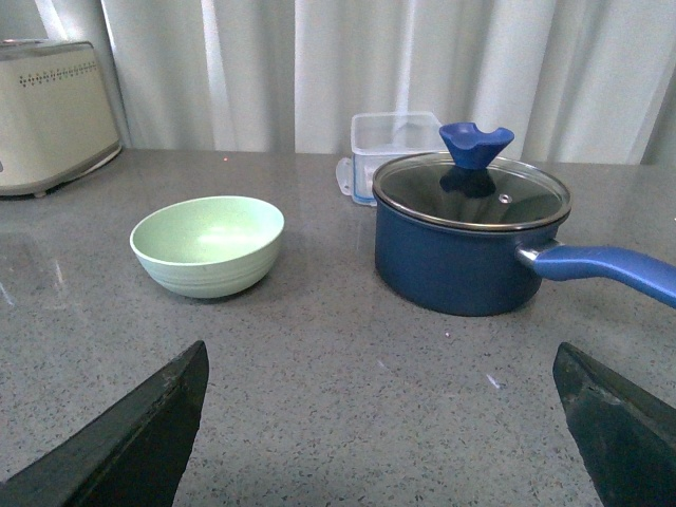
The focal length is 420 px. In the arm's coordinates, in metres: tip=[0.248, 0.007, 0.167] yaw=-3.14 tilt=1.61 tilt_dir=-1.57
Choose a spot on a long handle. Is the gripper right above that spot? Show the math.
Long handle: at (607, 269)
Where the gripper would land: below the image
Gap right in the image ~ 0.155 m
Gap up in the image ~ 0.148 m
Image right, in the arm's axes = (cos(yaw), sin(yaw)) = (cos(-3.14), sin(-3.14)) = (-1.000, -0.002)
Image up, in the arm's axes = (-sin(yaw), cos(yaw)) = (0.002, -1.000)
Move = gap right * image right + gap up * image up = 0.155 * (-1.000, -0.002) + 0.148 * (0.002, -1.000) = (-0.155, -0.148) m
Goal = tip + move = (0.248, 0.007) + (-0.155, -0.148) = (0.093, -0.141) m
Length of the move = sqrt((-0.155)**2 + (-0.148)**2) = 0.214 m
Lined up (within 0.02 m)? 0.214 >= 0.02, so no
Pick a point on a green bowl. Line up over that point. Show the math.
Green bowl: at (208, 246)
Where the gripper would land: below the image
Gap right in the image ~ -0.147 m
Gap up in the image ~ 0.308 m
Image right, in the arm's axes = (cos(yaw), sin(yaw)) = (cos(-3.14), sin(-3.14)) = (-1.000, -0.002)
Image up, in the arm's axes = (-sin(yaw), cos(yaw)) = (0.002, -1.000)
Move = gap right * image right + gap up * image up = -0.147 * (-1.000, -0.002) + 0.308 * (0.002, -1.000) = (0.148, -0.308) m
Goal = tip + move = (0.248, 0.007) + (0.148, -0.308) = (0.396, -0.301) m
Length of the move = sqrt(0.148**2 + (-0.308)**2) = 0.342 m
Lined up before the move (within 0.02 m)? 0.342 >= 0.02, so no
